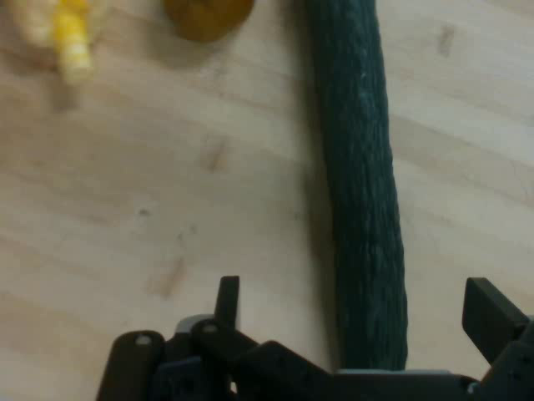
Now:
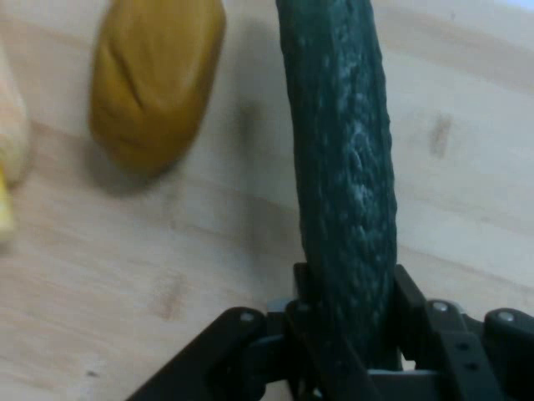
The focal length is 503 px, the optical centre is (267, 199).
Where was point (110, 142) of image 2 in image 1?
[181, 2]
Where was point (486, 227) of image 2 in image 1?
[483, 114]
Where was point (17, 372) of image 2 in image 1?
[78, 206]
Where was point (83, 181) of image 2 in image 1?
[145, 54]
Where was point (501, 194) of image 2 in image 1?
[496, 89]
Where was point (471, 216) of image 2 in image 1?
[472, 105]
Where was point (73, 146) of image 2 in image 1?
[138, 25]
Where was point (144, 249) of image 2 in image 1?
[195, 112]
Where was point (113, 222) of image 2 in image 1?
[169, 89]
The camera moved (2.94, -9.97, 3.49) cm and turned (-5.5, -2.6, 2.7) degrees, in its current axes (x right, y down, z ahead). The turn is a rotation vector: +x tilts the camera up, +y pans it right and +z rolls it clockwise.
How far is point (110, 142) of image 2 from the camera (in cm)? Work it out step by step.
Same point in image 1: (181, 2)
Lens distortion: small
With the camera's turn undone = (181, 2) rotated by (5.5, 2.6, -2.7) degrees = (190, -50)
Shift in y = -50 − 142 = -192 px
Pixels from centre = -50 − 199 = -249 px
Depth = (focal length × move down − pixels from centre × move ahead) / shift = (503 × (-9.97) − (-249) × 3.49) / (-192) = (-5014.91 − (-869.01)) / (-192) = -4145.9 / (-192) = 21.6 cm
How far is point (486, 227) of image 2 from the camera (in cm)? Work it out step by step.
Same point in image 1: (483, 114)
Lens distortion: small
With the camera's turn undone = (483, 114) rotated by (5.5, 2.6, -2.7) degrees = (510, 50)
Shift in y = 50 − 227 = -177 px
Pixels from centre = 50 − 199 = -149 px
Depth = (focal length × move down − pixels from centre × move ahead) / shift = (503 × (-9.97) − (-149) × 3.49) / (-177) = (-5014.91 − (-520.01)) / (-177) = -4494.9 / (-177) = 25.4 cm
